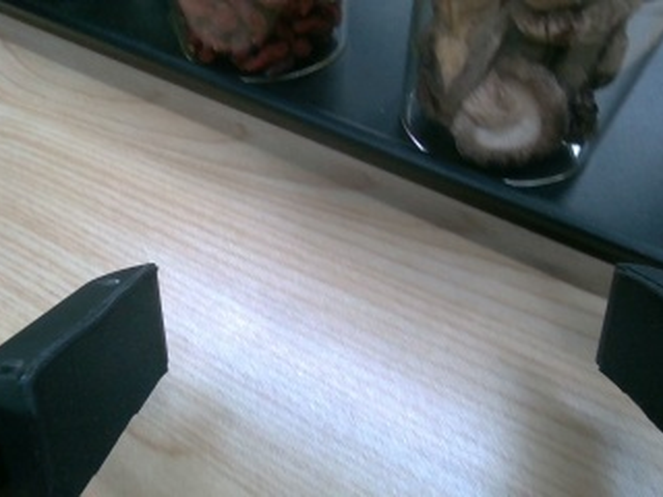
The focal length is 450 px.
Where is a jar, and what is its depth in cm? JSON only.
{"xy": [272, 40], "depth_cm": 15.0}
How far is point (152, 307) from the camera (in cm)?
7.8
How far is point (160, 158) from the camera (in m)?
0.154
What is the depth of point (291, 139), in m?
0.159
